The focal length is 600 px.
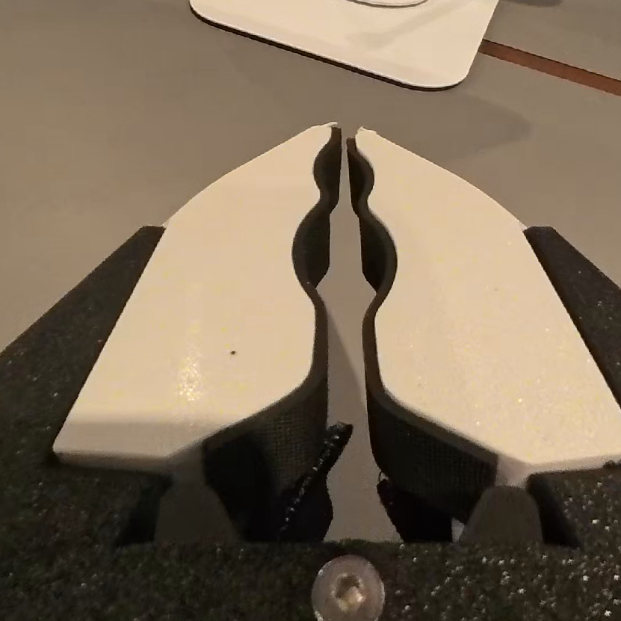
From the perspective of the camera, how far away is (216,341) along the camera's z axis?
79 mm

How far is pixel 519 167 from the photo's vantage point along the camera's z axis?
0.266 m

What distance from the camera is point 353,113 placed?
0.277 m

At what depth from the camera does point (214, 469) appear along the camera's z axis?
6.9 centimetres

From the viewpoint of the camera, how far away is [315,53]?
0.300 metres
